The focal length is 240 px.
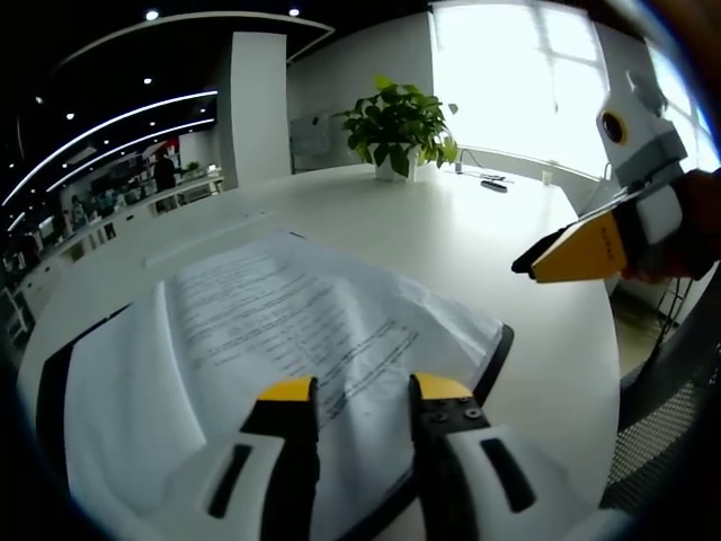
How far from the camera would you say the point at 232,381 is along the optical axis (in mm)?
113

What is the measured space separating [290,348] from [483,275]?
198 mm

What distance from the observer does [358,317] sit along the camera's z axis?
164 millimetres

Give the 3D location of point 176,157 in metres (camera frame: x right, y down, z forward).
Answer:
(-4.719, -2.844, 4.065)

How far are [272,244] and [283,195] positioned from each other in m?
0.371

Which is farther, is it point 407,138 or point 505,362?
point 407,138

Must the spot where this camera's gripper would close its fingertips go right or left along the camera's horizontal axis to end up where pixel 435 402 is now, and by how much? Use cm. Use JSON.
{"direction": "right", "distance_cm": 2.6}

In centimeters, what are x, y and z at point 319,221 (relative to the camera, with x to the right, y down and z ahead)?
(-7.4, -8.1, 38.6)

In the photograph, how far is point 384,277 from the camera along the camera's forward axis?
206 millimetres

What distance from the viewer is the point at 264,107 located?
6.872ft

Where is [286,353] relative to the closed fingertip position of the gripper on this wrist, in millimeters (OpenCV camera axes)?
(-51, -7, 20)

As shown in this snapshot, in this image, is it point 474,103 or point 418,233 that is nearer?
point 418,233

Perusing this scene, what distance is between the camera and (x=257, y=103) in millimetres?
2006

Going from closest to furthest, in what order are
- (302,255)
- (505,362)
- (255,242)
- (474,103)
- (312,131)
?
(505,362) < (302,255) < (255,242) < (474,103) < (312,131)

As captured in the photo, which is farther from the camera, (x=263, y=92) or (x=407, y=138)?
(x=263, y=92)

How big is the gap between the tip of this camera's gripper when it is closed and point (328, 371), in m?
0.025

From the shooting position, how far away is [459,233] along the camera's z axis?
32.6 cm

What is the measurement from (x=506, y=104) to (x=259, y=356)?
2.384m

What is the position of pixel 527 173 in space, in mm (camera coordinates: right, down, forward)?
(1427, -845, 1575)

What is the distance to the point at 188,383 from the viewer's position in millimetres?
106

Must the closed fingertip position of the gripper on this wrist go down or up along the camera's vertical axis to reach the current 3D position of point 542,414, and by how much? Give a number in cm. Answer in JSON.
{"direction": "down", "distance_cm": 2.7}

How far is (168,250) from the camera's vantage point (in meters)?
0.326

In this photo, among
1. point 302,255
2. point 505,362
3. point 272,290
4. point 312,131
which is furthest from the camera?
point 312,131

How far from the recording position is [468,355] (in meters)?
0.124

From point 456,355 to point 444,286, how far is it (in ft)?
0.310

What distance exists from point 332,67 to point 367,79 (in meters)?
0.743

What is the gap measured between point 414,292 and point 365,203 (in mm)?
335
